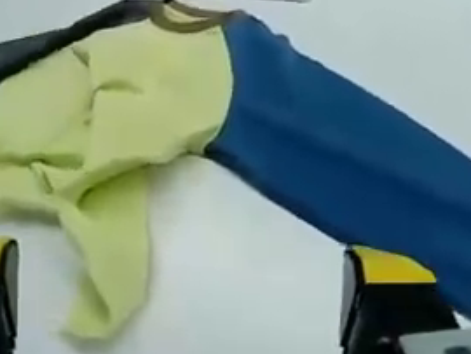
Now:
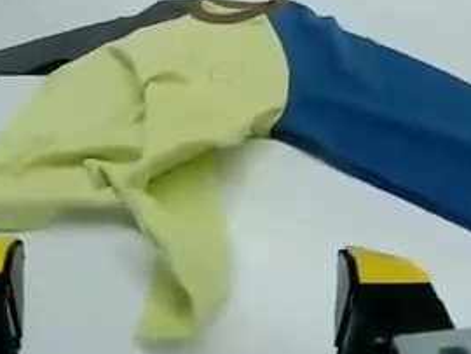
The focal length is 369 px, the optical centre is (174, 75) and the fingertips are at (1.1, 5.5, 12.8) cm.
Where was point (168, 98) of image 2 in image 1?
[114, 108]
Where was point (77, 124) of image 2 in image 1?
[30, 126]
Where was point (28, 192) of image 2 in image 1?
out of view
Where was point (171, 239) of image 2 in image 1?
[94, 250]
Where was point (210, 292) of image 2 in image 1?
[127, 300]
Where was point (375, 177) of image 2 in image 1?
[302, 208]
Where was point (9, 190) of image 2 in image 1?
out of view
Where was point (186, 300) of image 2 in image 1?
[104, 306]
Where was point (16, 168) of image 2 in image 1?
out of view
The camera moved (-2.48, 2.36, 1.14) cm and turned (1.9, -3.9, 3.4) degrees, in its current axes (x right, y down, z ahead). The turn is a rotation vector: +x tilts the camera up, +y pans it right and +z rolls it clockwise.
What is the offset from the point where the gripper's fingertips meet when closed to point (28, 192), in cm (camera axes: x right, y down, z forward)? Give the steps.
Same point in image 1: out of view, so can't triangulate
Depth by eye ~ 27.8 cm
Right of the camera ~ -12.1 cm
Down from the camera ~ 9.8 cm
From the fingertips = (right, down, depth) - fingertips = (-12.1, 9.8, 27.8) - (1.1, 5.5, 12.8) = (-13.2, 4.3, 15.0) cm
Would the fingertips close on that exact spot? no
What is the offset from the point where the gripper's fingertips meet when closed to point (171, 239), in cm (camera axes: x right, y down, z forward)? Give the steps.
Same point in image 1: (94, 250)
Lens distortion: too large to triangulate
Depth by eye ~ 17.6 cm
Right of the camera ~ -0.2 cm
Down from the camera ~ 8.5 cm
From the fingertips = (right, down, depth) - fingertips = (-0.2, 8.5, 17.6) - (1.1, 5.5, 12.8) = (-1.3, 3.0, 4.8) cm
Would the fingertips close on that exact spot? no
